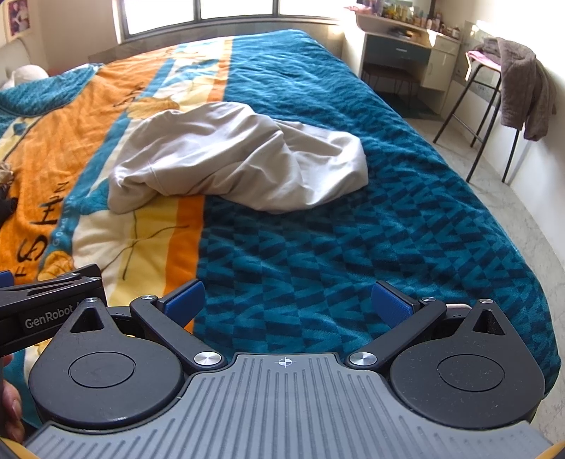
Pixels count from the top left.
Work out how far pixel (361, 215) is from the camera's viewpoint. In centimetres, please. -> 34.8 centimetres or so.
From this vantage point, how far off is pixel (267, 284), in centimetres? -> About 28.0 centimetres.
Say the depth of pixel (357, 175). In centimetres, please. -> It's 37.6 centimetres away.
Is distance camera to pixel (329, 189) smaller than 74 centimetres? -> Yep
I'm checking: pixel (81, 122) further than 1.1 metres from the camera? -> Nope
